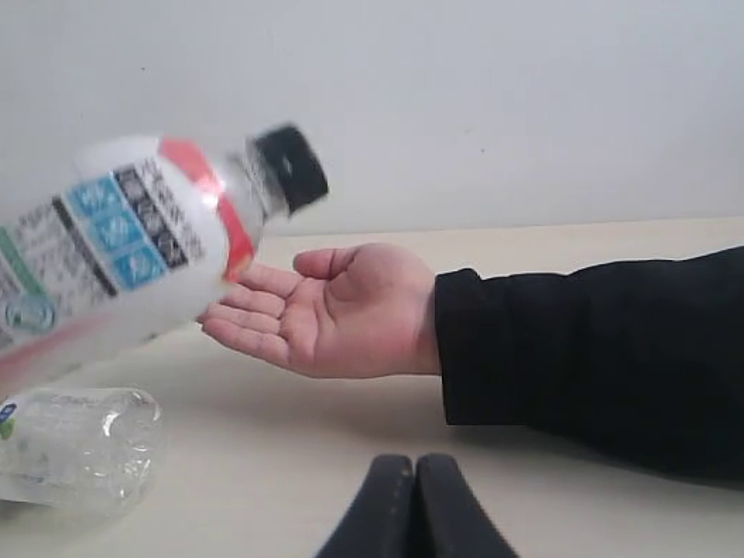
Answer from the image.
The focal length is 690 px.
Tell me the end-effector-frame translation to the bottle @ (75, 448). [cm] left 16.3 centimetres / down 10.9 centimetres / forward 19.9 centimetres
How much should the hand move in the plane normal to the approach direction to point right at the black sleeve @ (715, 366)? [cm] right 14.7 centimetres / down 6.9 centimetres
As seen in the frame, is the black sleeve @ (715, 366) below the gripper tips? no
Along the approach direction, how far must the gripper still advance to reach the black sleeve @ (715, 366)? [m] around 0.203 metres
